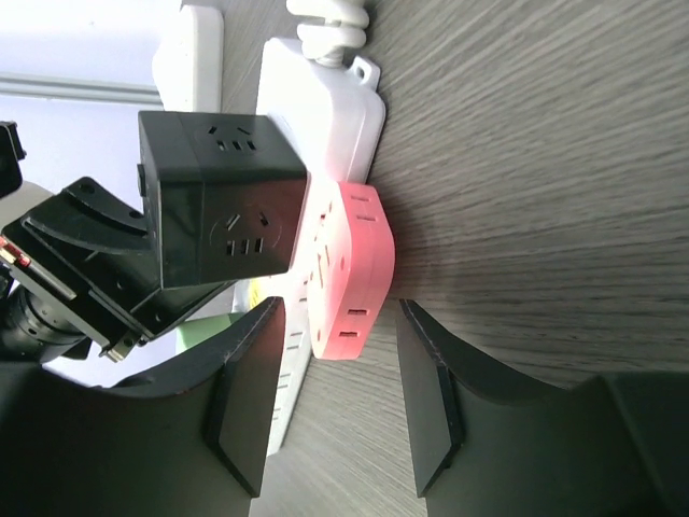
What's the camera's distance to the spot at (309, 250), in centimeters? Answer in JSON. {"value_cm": 19.5}
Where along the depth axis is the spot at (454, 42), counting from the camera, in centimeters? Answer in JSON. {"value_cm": 13.7}
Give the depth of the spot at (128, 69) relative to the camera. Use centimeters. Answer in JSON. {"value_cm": 71.9}
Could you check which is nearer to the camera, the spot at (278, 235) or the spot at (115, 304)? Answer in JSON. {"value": "spot at (278, 235)"}
